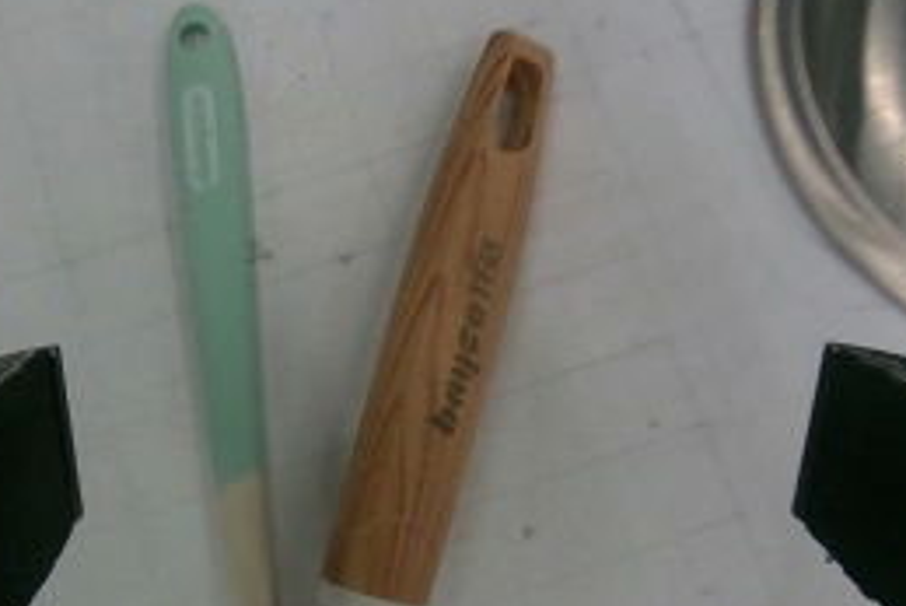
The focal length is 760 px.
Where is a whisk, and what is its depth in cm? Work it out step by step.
Location: (446, 341)
Edges: (373, 387), (477, 416)
Size in the image = sqrt((477 - 373)**2 + (416 - 387)**2) = 108 px
True size ~ 2.0 cm
Depth = focal length * true size / size in the image = 760 * 2.0 / 108 = 14.1 cm
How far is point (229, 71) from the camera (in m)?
0.17
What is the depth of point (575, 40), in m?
0.17
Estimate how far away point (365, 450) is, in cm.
14.0
